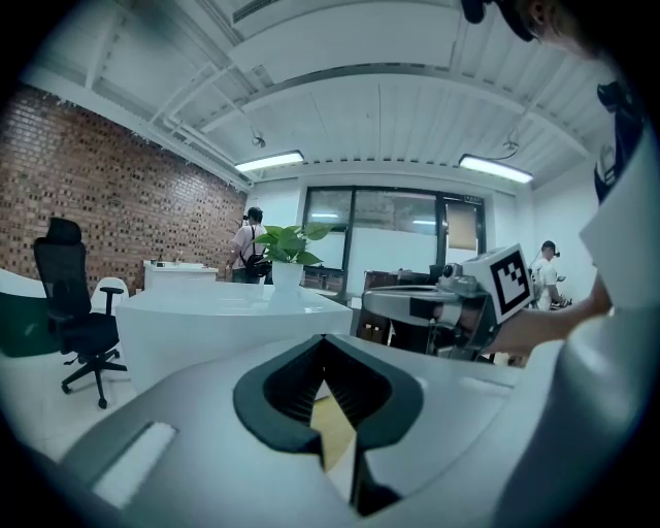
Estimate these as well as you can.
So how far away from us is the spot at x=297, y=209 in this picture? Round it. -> The depth is 284 centimetres.
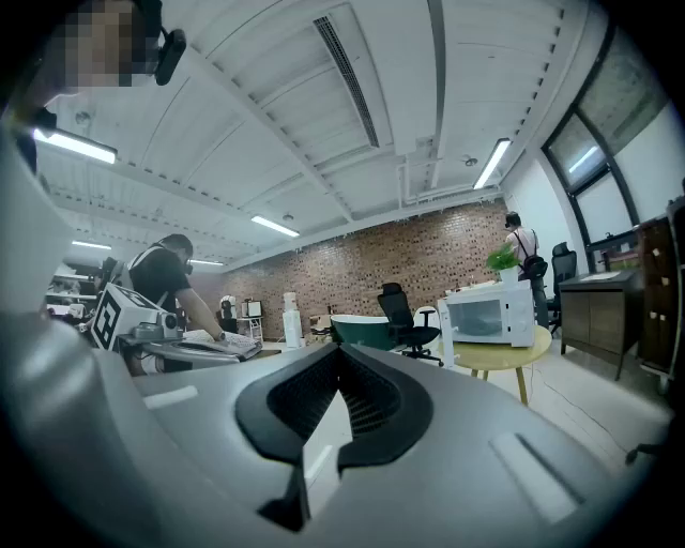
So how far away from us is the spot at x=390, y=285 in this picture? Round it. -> The depth is 227 centimetres.
